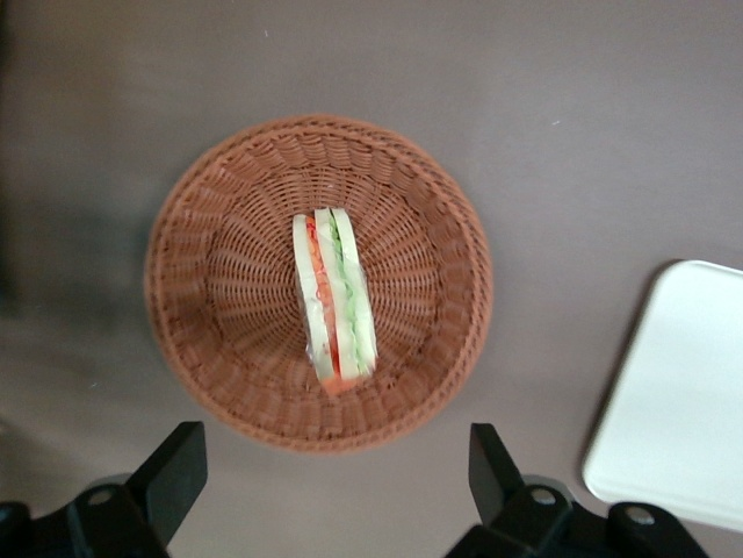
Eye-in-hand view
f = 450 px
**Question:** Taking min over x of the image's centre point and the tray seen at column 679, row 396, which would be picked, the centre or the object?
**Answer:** the centre

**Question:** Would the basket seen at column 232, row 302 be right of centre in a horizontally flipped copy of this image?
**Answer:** yes

